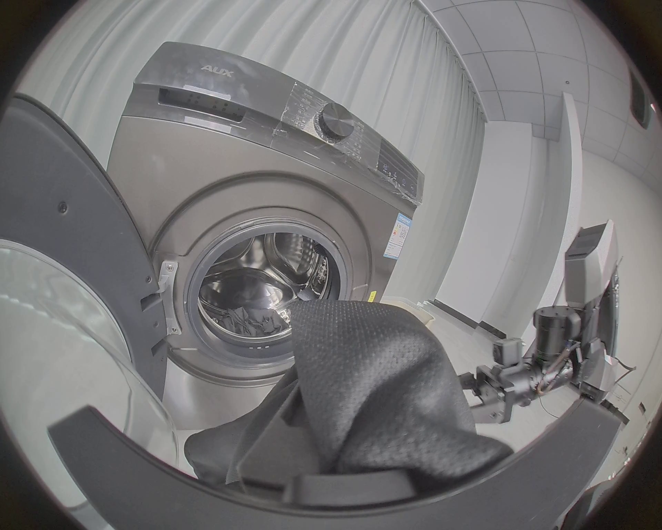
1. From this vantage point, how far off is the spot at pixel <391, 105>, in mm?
Roughly 865 mm
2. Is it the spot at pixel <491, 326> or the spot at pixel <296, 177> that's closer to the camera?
The spot at pixel <296, 177>
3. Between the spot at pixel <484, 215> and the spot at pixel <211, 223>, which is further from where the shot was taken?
The spot at pixel <484, 215>
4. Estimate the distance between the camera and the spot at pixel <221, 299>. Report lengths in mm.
Roughly 578 mm
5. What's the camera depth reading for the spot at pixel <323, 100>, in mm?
Roughly 222 mm
